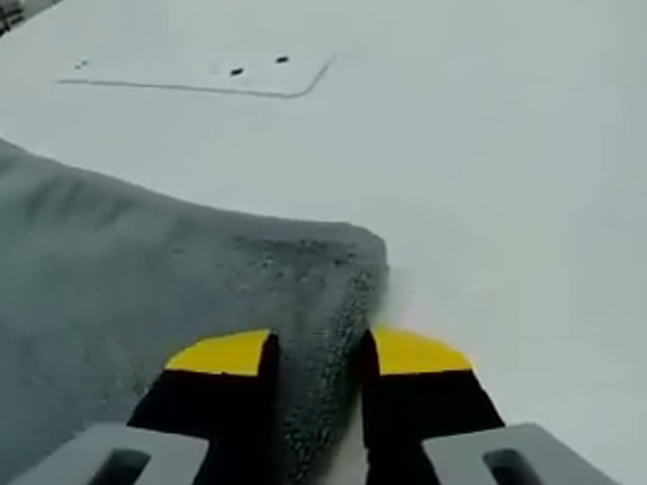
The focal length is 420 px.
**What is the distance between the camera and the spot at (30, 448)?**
Approximately 0.106 metres

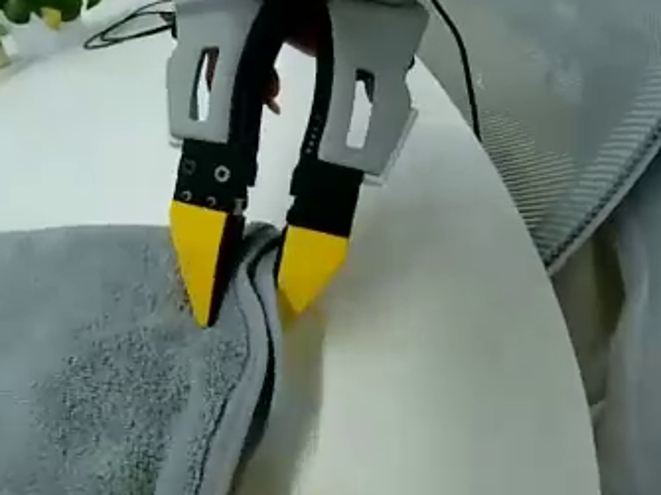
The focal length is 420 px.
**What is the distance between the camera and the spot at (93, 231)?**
Approximately 0.186 metres

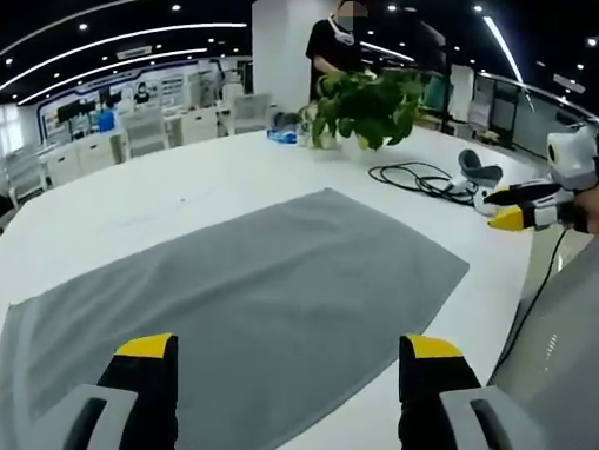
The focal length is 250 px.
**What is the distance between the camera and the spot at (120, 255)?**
Approximately 0.339 metres

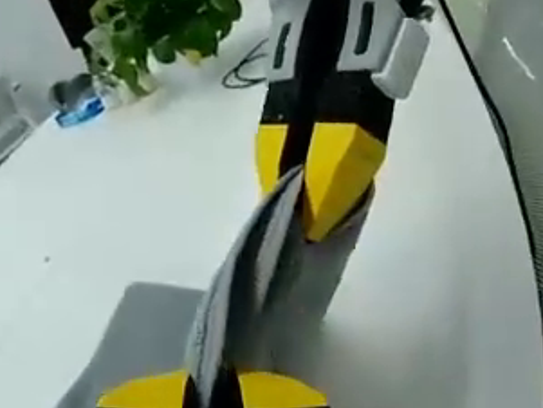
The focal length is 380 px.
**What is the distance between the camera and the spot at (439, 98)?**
Approximately 0.495 metres

